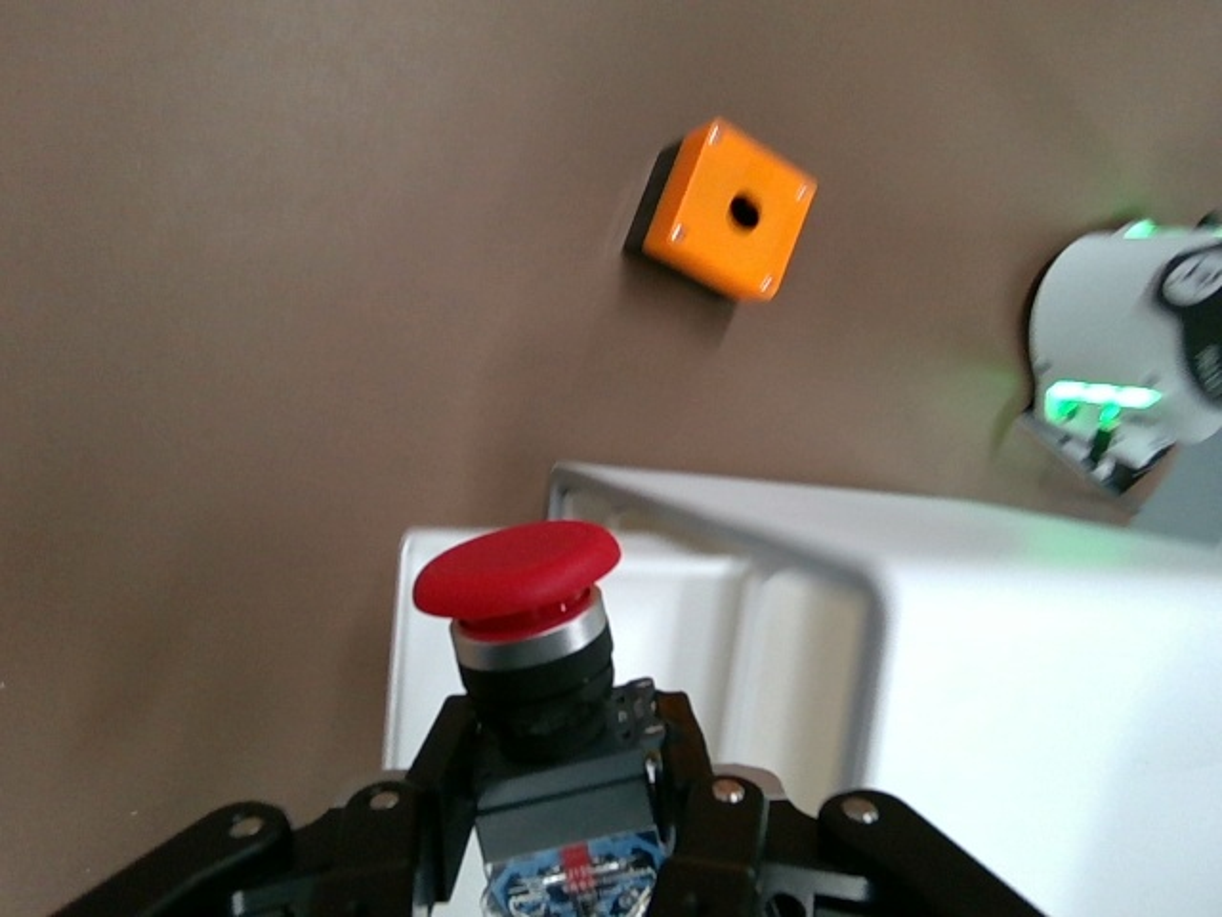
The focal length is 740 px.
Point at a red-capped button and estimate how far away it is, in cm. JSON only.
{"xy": [520, 581], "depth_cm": 13.2}
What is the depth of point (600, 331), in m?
0.459
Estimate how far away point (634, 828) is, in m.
0.132
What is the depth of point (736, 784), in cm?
11.7
